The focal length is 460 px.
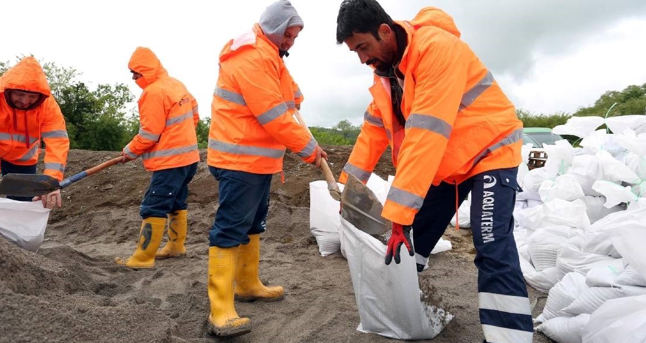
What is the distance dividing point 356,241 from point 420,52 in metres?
0.90

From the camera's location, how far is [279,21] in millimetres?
2553

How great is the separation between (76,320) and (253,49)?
59.2 inches

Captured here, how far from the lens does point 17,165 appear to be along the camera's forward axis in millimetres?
3764

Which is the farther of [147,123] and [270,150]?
[147,123]

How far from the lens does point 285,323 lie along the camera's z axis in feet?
8.29

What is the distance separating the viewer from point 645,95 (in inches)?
629

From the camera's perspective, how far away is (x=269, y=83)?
2.41m

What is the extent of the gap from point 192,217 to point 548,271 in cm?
408

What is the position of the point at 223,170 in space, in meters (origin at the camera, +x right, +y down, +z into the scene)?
(-0.54, -0.01, 2.52)

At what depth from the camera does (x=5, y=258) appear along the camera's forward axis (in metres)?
1.97

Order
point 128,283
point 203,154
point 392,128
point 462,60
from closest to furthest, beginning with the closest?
point 462,60 < point 392,128 < point 128,283 < point 203,154

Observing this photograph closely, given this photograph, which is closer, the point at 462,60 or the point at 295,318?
the point at 462,60

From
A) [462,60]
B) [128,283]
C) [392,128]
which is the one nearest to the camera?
[462,60]

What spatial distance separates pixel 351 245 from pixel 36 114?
109 inches

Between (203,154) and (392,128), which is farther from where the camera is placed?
(203,154)

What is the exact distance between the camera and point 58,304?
1.78 metres

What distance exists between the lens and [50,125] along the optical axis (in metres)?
3.60

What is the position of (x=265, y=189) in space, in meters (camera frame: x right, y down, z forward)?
(-0.33, 0.10, 2.69)

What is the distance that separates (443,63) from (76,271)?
2792 millimetres

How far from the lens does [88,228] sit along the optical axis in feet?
18.6

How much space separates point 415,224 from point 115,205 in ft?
18.0

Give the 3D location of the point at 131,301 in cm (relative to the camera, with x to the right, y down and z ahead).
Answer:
(-96, 65, 232)
